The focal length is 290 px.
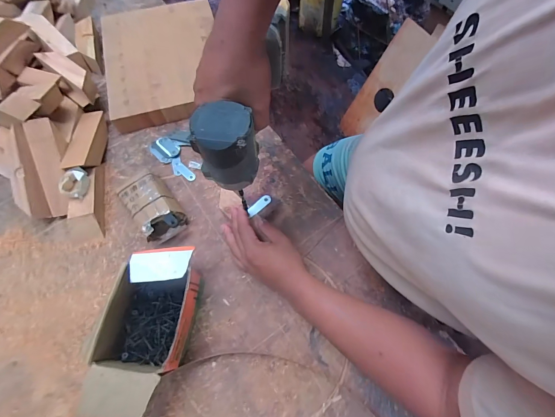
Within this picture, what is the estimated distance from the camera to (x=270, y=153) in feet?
1.885

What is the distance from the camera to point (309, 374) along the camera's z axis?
1.369ft

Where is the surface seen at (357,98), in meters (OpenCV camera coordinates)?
(0.405, -0.554, 1.434)

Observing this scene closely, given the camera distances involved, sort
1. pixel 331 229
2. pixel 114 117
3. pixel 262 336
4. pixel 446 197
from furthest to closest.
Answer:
pixel 114 117 > pixel 331 229 > pixel 262 336 > pixel 446 197

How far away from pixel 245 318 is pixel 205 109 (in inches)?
12.38

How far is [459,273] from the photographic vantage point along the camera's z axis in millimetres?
200

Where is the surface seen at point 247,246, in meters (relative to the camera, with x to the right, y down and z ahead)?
(-0.041, 0.054, 0.417)

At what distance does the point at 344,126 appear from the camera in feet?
5.249

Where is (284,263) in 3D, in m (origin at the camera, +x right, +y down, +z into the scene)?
(0.011, 0.076, 0.407)

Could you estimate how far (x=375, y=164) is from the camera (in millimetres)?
309

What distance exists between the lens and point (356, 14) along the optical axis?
6.988 ft

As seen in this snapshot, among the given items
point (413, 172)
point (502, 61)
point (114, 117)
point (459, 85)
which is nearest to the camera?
point (502, 61)

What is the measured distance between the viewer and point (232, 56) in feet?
0.873

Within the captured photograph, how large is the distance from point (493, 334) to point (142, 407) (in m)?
0.368

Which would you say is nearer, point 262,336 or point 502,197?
point 502,197

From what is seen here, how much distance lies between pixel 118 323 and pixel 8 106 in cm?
40.8

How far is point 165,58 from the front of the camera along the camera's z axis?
0.637 m

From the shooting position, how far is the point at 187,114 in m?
0.611

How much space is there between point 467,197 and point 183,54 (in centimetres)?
64.8

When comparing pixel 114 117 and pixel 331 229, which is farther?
pixel 114 117

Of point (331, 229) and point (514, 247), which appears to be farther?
point (331, 229)

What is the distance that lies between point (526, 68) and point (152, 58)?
67.8cm

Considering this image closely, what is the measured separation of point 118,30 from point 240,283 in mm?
657
